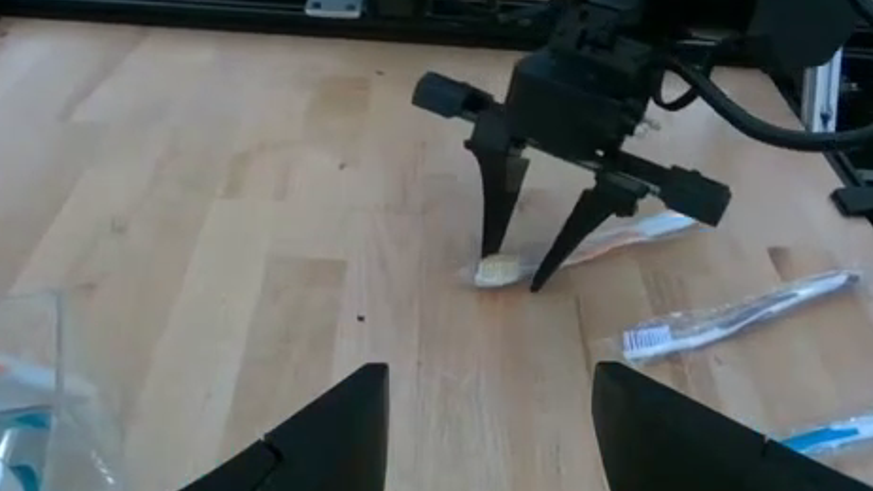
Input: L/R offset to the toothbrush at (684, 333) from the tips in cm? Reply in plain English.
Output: Best guess: 13.4 centimeters to the right.
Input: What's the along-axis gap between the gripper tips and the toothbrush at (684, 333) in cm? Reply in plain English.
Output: Close to 22.2 centimeters.
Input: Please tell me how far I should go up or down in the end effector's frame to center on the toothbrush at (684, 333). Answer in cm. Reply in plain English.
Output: The gripper should go 9.5 centimeters down.
